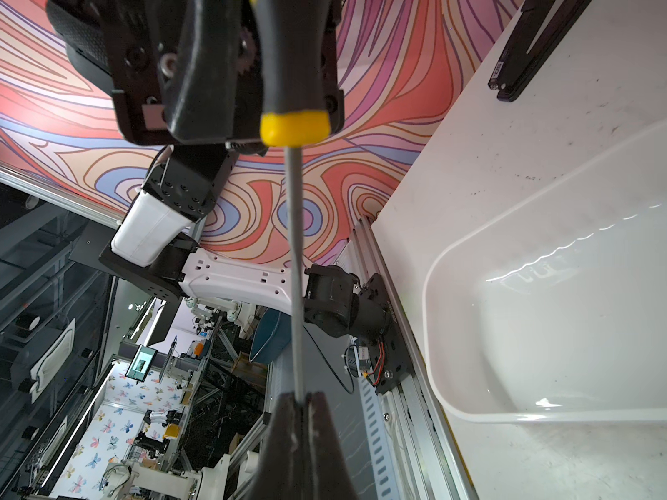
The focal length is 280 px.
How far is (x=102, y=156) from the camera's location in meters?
0.583

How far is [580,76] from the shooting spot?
1.149ft

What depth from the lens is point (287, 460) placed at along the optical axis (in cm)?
6.5

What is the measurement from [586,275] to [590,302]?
2.3 centimetres

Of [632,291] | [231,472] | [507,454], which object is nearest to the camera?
[632,291]

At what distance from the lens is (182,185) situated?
24.7cm

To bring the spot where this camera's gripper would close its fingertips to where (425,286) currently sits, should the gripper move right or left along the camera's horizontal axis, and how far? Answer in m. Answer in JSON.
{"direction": "right", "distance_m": 0.112}

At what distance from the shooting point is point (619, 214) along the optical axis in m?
0.260

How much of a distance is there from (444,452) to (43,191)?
91.0cm

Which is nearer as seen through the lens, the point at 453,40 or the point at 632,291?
the point at 632,291

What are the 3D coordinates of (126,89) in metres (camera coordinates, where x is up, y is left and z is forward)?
(0.065, 0.091, 0.114)

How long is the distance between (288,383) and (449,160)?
606 millimetres

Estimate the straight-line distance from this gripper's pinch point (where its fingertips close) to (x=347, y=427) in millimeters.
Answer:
427

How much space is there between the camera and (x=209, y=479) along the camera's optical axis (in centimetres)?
74.1

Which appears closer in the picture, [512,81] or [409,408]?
[409,408]

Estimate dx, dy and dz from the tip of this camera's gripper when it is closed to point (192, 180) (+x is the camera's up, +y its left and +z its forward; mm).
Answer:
(108, 116, 141)

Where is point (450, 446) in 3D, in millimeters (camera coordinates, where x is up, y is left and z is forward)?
(-192, -121, 307)

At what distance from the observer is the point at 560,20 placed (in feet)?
1.286

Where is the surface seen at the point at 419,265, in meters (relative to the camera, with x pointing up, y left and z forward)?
(-0.023, -0.136, 0.466)

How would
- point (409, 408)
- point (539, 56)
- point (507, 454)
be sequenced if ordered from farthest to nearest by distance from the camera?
1. point (539, 56)
2. point (409, 408)
3. point (507, 454)

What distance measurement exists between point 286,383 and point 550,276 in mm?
635

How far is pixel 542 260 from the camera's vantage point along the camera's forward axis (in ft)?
0.992

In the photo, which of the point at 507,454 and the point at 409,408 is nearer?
the point at 507,454

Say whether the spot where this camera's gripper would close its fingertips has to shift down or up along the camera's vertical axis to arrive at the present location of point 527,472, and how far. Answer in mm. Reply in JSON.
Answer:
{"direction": "down", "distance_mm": 120}

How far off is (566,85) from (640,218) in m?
0.196

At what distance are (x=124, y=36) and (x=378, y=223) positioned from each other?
0.570 meters

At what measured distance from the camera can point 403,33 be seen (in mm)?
550
